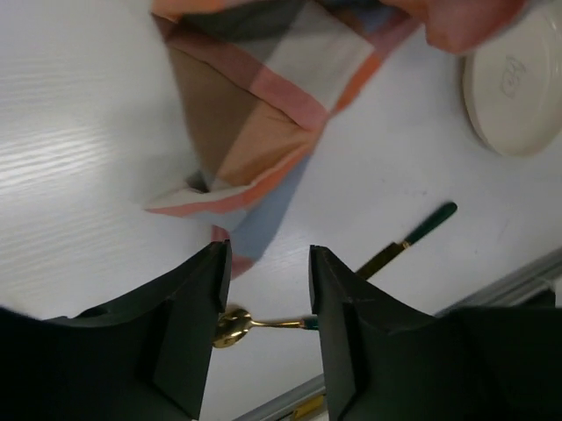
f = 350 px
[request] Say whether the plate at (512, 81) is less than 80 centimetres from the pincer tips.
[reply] Yep.
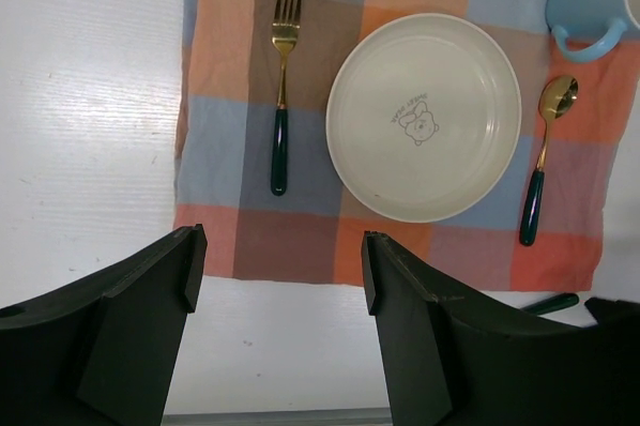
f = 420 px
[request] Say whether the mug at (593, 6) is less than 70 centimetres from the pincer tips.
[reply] Yep.
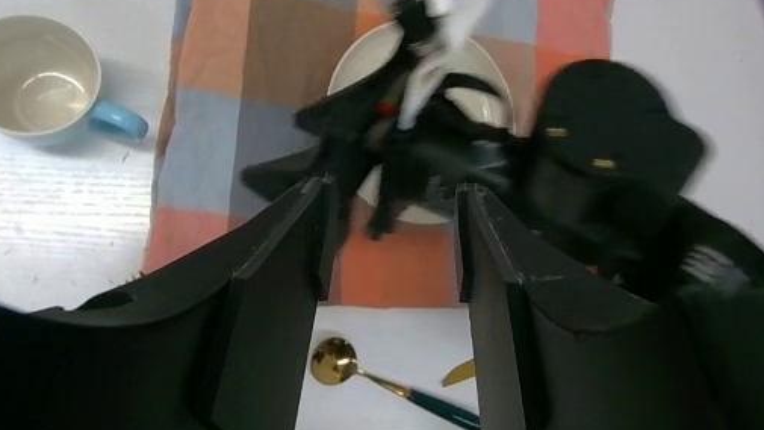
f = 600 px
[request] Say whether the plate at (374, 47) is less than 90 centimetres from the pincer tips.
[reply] Yep.
